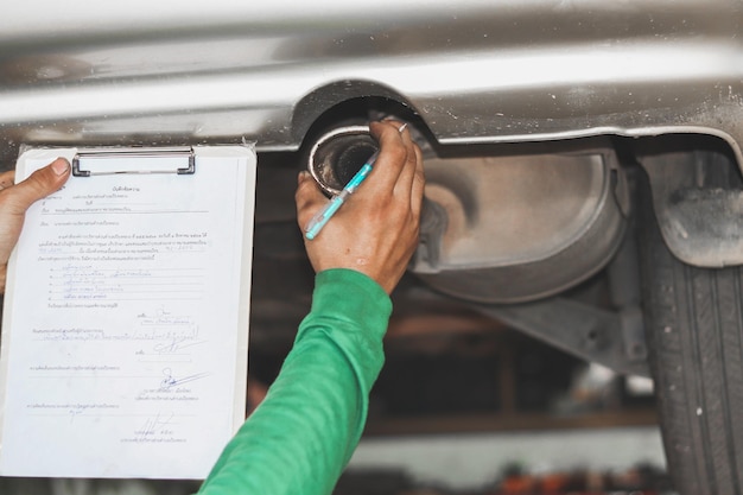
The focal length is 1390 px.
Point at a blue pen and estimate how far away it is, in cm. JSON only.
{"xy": [341, 197], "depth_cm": 126.1}
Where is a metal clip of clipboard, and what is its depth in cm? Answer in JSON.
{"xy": [137, 154], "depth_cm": 131.2}
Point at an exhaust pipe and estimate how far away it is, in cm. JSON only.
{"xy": [340, 157], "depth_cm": 133.6}
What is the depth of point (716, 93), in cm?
122.1
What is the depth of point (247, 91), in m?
1.27
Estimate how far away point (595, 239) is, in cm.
153.2
